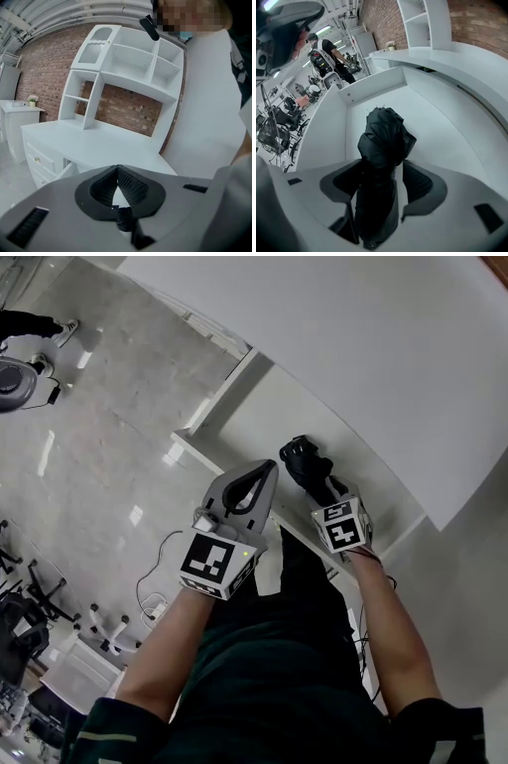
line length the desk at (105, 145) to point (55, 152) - 29 cm.
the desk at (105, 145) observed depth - 46 cm.
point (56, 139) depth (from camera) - 30 cm.
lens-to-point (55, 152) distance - 23 cm.
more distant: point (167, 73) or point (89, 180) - Point (167, 73).
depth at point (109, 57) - 55 cm.
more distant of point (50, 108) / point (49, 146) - Point (50, 108).
